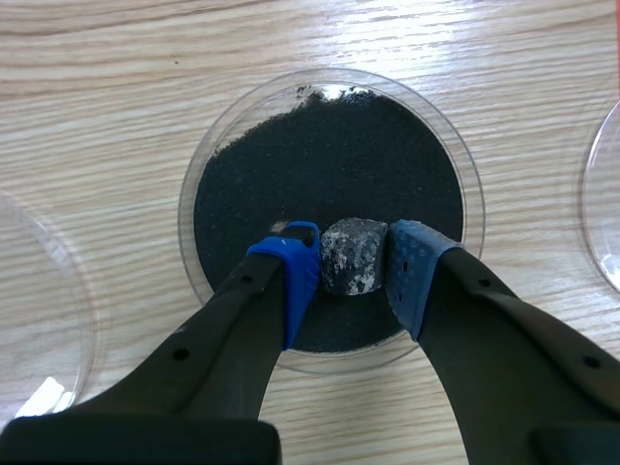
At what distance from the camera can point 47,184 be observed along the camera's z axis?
0.423 ft

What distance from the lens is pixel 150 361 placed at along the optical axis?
0.074 metres

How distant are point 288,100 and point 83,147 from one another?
68mm

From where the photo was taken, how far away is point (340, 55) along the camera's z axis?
12.8 centimetres

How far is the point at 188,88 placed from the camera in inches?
5.03

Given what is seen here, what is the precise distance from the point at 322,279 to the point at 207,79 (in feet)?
0.257

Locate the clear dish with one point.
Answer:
(209, 156)

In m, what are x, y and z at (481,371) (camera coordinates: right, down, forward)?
(0.040, 0.032, 0.090)

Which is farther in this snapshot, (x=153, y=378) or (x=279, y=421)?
(x=279, y=421)

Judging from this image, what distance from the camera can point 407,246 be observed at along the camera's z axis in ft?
0.411

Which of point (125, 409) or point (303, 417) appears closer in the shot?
point (125, 409)

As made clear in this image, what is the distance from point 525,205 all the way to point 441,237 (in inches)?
1.51

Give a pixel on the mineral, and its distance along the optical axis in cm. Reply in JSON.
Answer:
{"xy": [348, 250], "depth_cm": 13.6}

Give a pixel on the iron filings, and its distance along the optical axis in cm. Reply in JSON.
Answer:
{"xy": [323, 161], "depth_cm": 12.9}

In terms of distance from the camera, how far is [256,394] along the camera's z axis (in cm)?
10.3

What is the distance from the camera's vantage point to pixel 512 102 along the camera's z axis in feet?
0.432

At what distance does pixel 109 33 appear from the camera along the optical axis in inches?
4.94

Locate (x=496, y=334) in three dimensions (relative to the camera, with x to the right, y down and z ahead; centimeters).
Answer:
(4.1, 2.2, 8.5)

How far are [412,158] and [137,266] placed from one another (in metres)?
0.098
